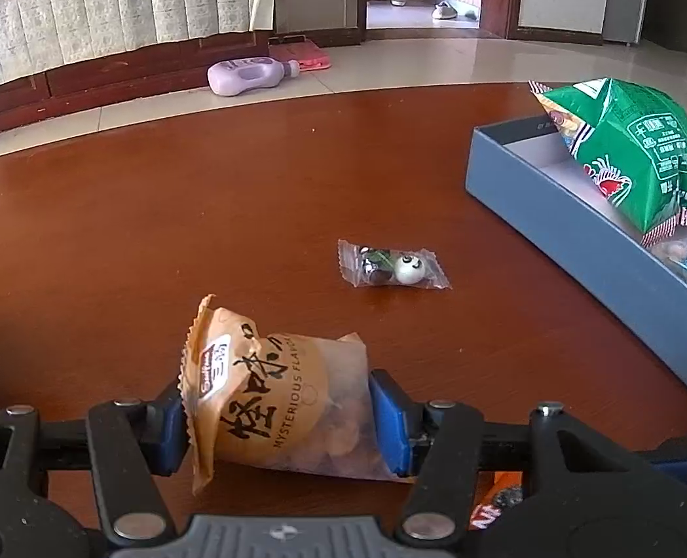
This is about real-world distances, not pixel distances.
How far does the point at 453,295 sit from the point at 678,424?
0.400 ft

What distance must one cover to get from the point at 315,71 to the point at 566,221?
1.737 meters

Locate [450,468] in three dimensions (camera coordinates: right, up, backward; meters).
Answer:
(0.020, -0.034, -0.082)

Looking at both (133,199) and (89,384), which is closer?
(89,384)

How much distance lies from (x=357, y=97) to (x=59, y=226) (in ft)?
0.849

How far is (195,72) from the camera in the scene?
1.602 metres

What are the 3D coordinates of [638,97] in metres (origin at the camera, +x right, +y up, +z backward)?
(0.180, 0.104, -0.238)

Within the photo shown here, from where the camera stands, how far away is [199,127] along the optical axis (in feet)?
1.134

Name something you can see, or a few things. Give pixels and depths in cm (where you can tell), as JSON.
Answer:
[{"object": "tan snack packet", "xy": [279, 396], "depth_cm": 11.1}, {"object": "TV cabinet", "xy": [104, 25], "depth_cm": 134.7}, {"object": "small clear panda candy packet", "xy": [394, 267]}, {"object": "purple bottle", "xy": [250, 74], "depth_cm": 154.3}, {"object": "brown table", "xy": [156, 196], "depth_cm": 27.4}, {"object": "blue-grey box", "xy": [608, 248], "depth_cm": 20.5}]

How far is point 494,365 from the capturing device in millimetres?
192

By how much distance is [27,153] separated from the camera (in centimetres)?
32.1

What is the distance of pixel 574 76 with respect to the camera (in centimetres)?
197.2

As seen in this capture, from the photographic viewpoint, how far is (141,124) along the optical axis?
354 millimetres

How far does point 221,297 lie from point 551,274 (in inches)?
6.39

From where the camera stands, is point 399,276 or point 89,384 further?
point 399,276

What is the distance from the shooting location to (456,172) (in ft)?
0.999

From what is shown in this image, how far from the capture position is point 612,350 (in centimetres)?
19.7
